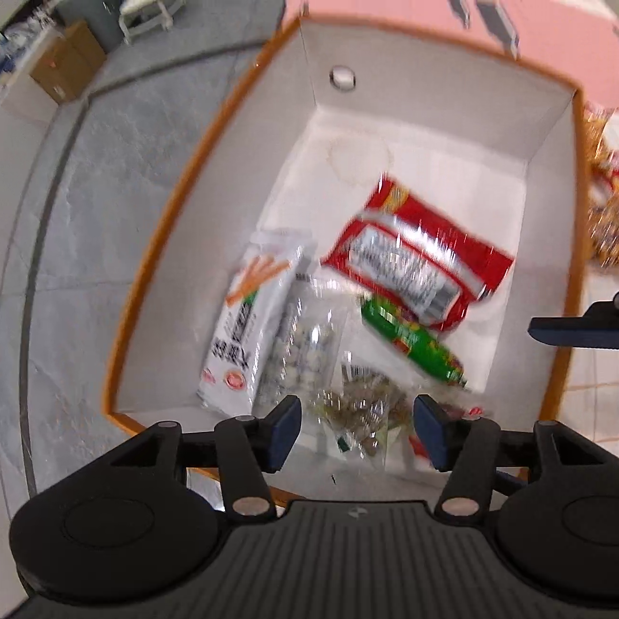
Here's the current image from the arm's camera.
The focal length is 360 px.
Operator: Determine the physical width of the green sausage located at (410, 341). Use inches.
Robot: It measures about 0.9 in.
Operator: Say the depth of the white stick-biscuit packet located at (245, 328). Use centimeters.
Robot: It's roughly 24.0 cm from the lens.
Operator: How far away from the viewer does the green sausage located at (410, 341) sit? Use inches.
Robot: Its depth is about 9.4 in.
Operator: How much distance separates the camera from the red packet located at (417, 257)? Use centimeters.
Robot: 24.2 cm or so.
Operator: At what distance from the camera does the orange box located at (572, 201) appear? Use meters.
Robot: That's 0.172 m.
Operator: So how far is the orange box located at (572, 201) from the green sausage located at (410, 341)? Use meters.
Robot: Estimated: 0.139 m.
